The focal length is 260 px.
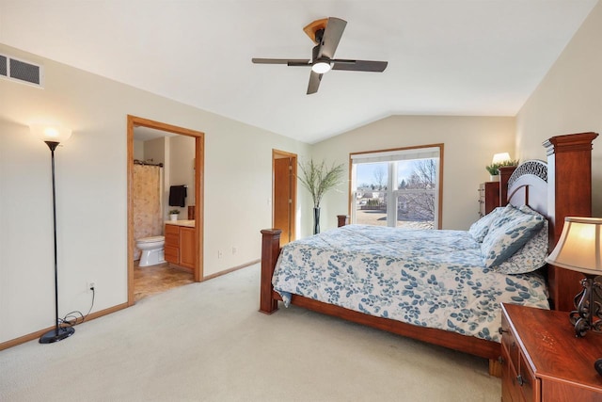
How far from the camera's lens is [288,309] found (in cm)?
276

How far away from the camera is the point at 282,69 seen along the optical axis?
2.83m

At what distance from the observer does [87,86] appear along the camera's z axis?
246 centimetres

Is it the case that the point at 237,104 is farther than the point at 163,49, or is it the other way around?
the point at 237,104

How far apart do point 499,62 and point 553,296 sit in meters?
2.17

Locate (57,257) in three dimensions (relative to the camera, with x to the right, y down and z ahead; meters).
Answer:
(-2.18, 0.51, 2.30)

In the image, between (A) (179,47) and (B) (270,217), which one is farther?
(B) (270,217)

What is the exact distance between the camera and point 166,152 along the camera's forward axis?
5.04 m

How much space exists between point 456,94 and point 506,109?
990 millimetres

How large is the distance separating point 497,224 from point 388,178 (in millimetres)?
2943

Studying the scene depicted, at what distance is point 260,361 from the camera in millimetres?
1895

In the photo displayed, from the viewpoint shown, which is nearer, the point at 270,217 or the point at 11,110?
the point at 11,110

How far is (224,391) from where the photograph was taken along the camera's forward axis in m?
1.61

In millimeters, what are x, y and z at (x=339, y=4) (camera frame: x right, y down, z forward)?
(282, -1455, 1898)

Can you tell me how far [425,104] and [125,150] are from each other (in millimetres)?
4154

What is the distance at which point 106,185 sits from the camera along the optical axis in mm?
2615

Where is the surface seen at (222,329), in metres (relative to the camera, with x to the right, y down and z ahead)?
(-0.72, 1.17, 2.34)

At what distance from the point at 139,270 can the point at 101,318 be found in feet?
5.52

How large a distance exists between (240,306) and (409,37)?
3.09 meters

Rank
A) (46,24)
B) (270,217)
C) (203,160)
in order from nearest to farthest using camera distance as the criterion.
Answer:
(46,24)
(203,160)
(270,217)

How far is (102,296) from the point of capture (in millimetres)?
2594

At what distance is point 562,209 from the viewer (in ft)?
4.75

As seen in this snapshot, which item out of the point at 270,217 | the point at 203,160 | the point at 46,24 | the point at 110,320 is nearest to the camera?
the point at 46,24
